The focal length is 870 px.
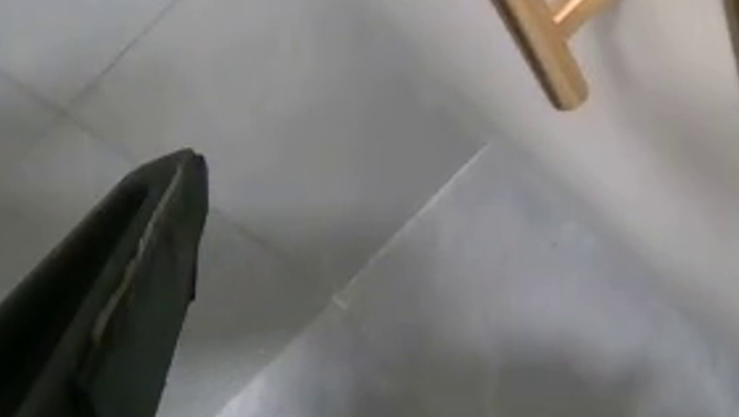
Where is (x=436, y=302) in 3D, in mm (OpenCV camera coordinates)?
(92, 125, 1137)

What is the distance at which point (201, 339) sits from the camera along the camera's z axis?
1121mm

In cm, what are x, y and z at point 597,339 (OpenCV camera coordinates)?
(26.9, 15.4, 98.6)

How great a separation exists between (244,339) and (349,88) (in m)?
0.40

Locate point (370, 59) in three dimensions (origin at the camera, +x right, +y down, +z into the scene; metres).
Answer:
(0.004, -0.165, 0.953)

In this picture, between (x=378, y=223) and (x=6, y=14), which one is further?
(x=378, y=223)

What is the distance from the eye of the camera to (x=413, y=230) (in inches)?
46.82

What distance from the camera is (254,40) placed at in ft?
2.81

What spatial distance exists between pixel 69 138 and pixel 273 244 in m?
0.31

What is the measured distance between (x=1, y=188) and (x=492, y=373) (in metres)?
0.59

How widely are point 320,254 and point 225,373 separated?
0.22 m

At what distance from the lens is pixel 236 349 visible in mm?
1171

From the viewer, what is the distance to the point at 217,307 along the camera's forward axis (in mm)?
1093

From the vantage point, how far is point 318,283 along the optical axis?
3.839 feet

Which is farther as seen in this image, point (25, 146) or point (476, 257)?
point (476, 257)

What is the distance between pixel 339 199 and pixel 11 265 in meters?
0.38

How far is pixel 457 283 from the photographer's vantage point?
3.700 feet

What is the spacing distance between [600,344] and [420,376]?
9.86 inches

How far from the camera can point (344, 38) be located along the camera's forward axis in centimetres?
91.3

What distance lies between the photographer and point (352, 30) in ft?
2.99
